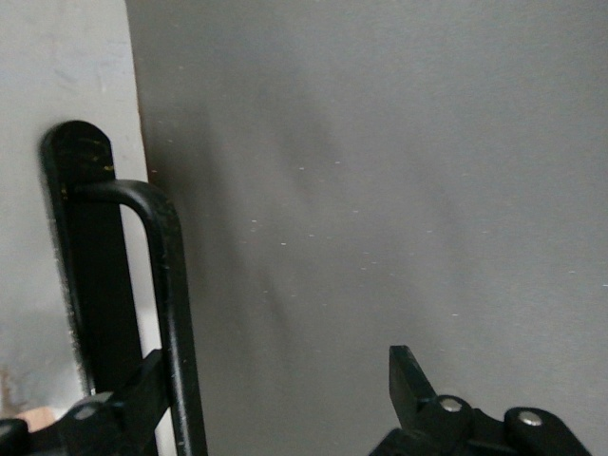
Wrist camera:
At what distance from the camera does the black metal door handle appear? roughly 140 mm
